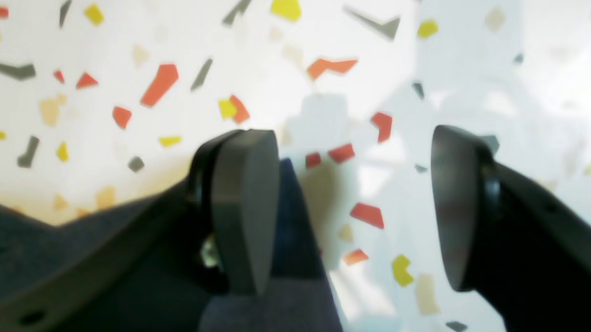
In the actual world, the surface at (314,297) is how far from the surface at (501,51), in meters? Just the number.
0.125
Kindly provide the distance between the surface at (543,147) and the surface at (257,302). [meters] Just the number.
0.132
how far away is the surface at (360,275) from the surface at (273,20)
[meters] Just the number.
0.111
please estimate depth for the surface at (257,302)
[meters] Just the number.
0.165
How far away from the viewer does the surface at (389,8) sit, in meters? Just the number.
0.152
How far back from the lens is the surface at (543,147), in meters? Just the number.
0.141
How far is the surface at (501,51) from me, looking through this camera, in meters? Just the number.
0.144
